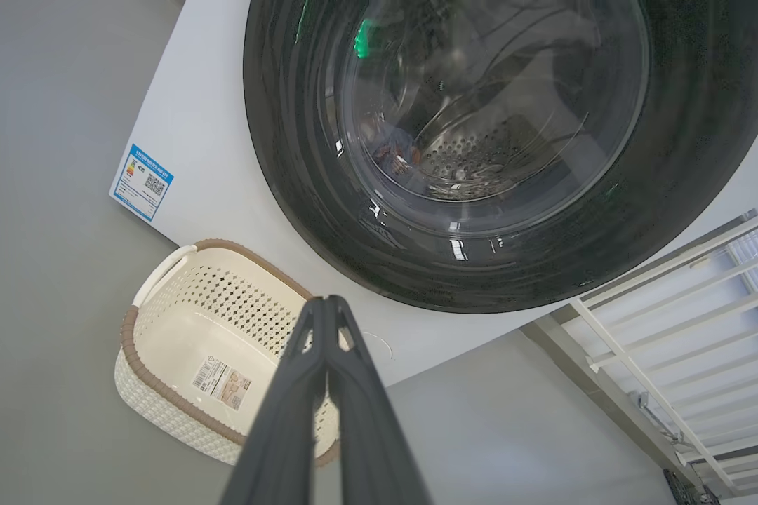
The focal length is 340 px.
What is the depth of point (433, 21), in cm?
32.8
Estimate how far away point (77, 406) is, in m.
0.37
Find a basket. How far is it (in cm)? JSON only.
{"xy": [210, 320], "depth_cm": 52.7}
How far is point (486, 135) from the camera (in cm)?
37.2
